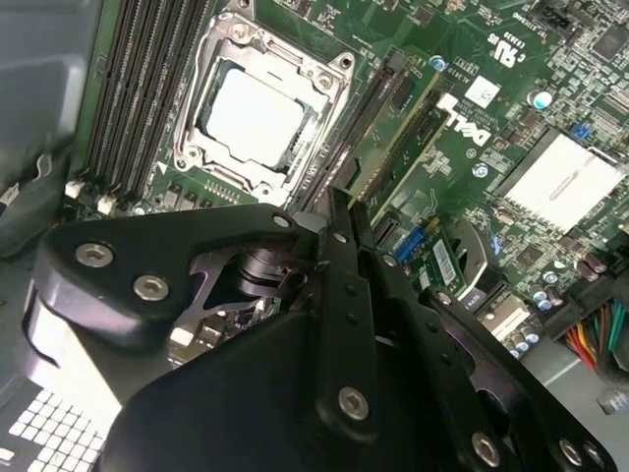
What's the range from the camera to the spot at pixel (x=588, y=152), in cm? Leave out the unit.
19.4
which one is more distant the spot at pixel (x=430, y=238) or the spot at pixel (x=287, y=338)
spot at pixel (x=430, y=238)
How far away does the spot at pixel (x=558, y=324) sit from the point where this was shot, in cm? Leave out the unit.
23.9
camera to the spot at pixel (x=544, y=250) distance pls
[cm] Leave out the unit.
23.4
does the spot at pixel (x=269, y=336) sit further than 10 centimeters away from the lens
no
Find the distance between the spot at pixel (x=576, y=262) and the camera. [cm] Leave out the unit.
23.5
